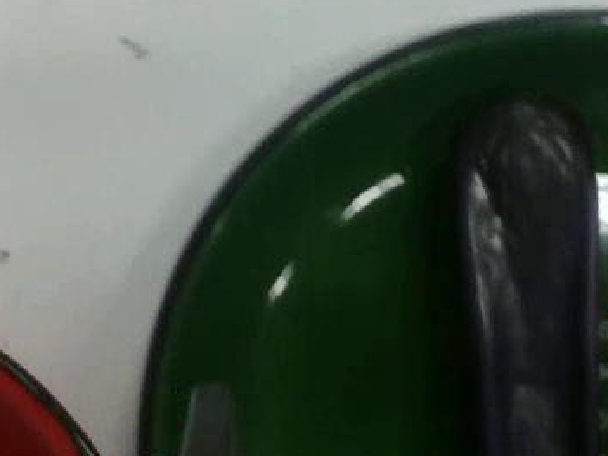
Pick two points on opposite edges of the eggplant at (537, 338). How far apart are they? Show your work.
Actual span ≈ 3.0 cm
Edges: (472, 341), (597, 337)
Span in pixels = √((597 − 472)² + (341 − 337)²) = 125 px
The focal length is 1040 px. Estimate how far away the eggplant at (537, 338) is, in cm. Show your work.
Distance = focal length × actual span / span in pixels = 1040 × 3.0 / 125 = 25.0 cm
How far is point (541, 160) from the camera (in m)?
0.271
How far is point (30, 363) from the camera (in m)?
0.303
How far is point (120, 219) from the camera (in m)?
0.313
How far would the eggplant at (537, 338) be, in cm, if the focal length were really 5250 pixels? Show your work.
Distance = focal length × actual span / span in pixels = 5250 × 3.0 / 125 = 126.0 cm
